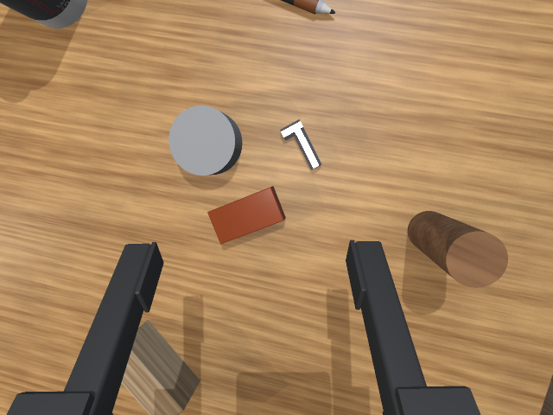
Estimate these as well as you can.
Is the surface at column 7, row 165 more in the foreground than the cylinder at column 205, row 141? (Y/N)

N

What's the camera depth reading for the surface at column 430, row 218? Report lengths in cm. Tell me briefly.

21.7 cm, roughly.

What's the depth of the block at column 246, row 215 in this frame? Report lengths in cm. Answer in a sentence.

The depth is 24.4 cm.

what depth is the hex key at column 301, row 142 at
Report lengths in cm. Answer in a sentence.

It's 23.9 cm away.

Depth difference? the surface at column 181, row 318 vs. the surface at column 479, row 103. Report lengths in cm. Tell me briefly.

Estimated 4.9 cm.

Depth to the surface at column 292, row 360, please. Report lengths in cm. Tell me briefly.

26.9 cm, roughly.

